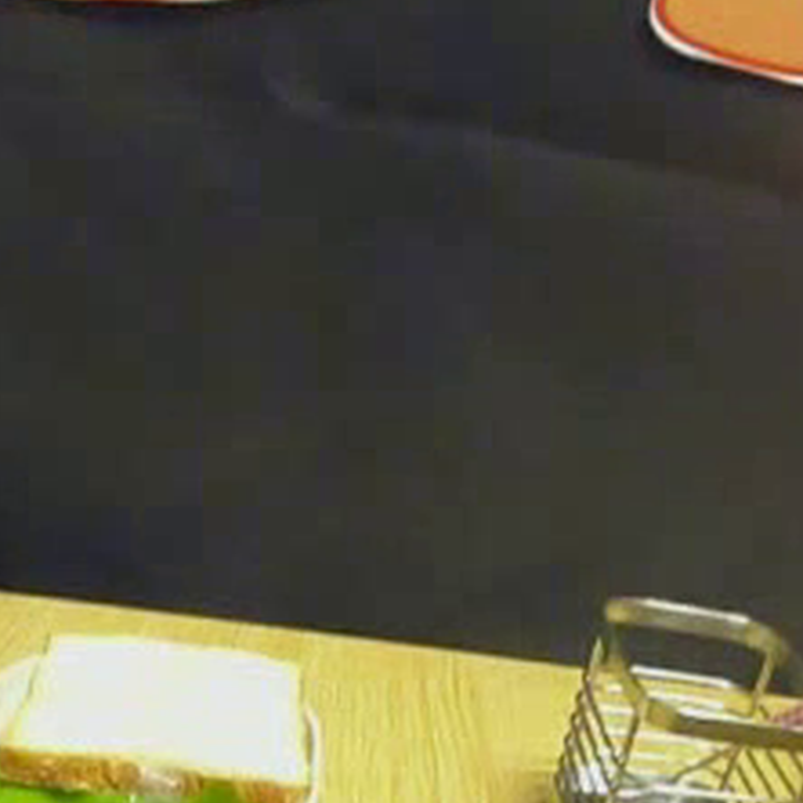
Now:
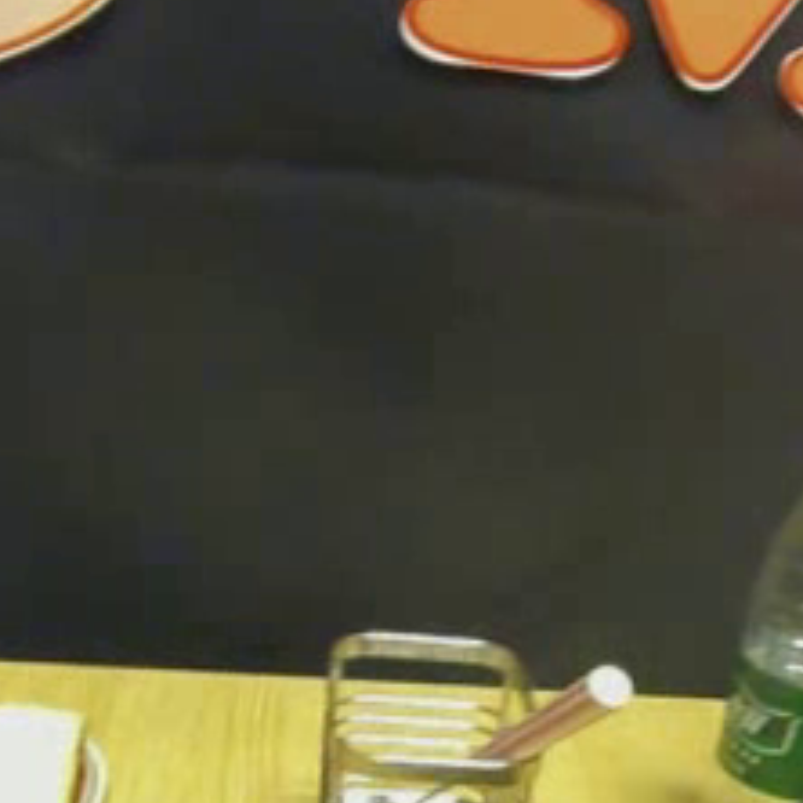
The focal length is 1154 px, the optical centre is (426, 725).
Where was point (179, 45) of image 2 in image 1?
[421, 4]
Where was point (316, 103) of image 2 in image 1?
[553, 78]
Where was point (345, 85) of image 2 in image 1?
[585, 64]
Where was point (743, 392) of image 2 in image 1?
out of view
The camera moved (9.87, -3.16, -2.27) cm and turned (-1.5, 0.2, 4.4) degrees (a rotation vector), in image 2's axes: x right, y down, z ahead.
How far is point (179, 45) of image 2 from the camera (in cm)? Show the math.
Same point in image 1: (421, 4)
Lens distortion: too large to triangulate
Depth by eye ~ 53.5 cm
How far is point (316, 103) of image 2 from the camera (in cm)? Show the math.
Same point in image 1: (553, 78)
Lens distortion: too large to triangulate
Depth by eye ~ 56.3 cm
